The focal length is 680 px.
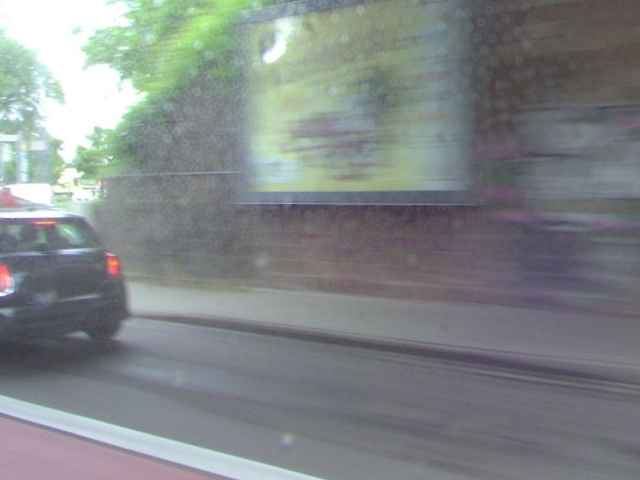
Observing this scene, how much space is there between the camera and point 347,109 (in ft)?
30.8

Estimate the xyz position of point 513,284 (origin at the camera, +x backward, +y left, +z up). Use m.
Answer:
(-8.30, -2.40, -0.53)

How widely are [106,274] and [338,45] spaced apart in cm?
444

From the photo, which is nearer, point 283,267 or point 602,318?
point 602,318

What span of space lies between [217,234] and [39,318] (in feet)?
16.8

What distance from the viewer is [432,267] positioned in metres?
8.96

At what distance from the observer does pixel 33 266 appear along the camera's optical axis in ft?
21.3

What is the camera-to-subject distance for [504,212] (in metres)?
8.27

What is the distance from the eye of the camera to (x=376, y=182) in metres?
9.17

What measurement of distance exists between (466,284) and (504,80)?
99.5 inches

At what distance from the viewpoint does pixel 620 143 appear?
7414mm

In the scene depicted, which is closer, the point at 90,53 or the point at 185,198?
the point at 185,198

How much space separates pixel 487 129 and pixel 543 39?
126cm

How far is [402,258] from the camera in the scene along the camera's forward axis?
9230 millimetres

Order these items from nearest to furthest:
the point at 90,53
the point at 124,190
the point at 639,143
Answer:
1. the point at 639,143
2. the point at 124,190
3. the point at 90,53

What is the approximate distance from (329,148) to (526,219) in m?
2.97

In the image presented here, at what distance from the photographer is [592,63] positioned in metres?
7.55

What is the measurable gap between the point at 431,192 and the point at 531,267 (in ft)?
4.98

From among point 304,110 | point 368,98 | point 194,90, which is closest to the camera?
point 368,98

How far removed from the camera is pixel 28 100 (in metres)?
41.5

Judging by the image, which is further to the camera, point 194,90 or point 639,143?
point 194,90

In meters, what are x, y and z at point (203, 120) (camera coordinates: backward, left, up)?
(-11.47, 1.90, 1.92)

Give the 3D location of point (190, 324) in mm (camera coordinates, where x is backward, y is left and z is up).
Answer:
(-8785, 1588, -1007)
